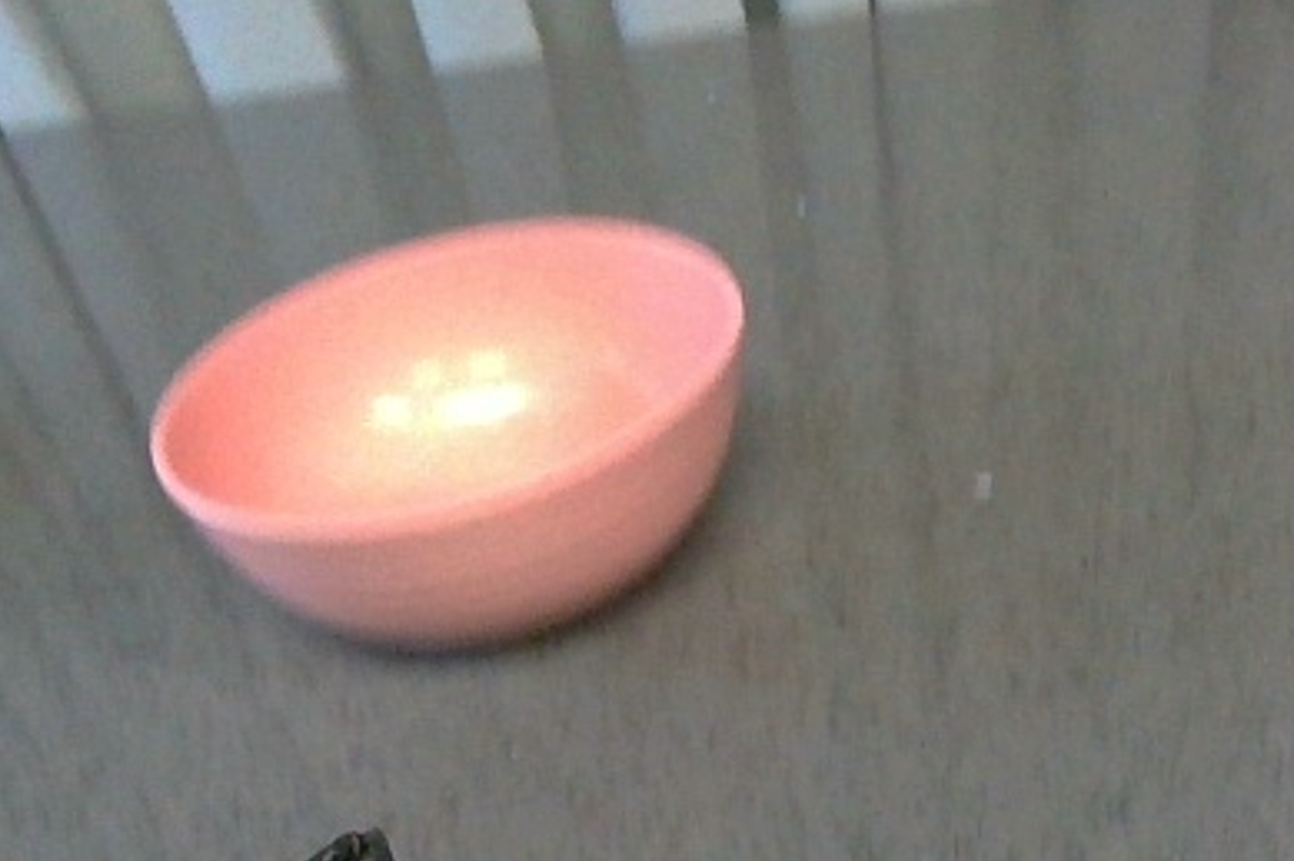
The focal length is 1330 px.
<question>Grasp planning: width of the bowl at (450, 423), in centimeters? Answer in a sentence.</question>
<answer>The width of the bowl at (450, 423) is 11.7 centimeters.</answer>
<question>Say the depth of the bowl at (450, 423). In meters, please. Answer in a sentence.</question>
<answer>The bowl at (450, 423) is at a depth of 0.367 meters.</answer>
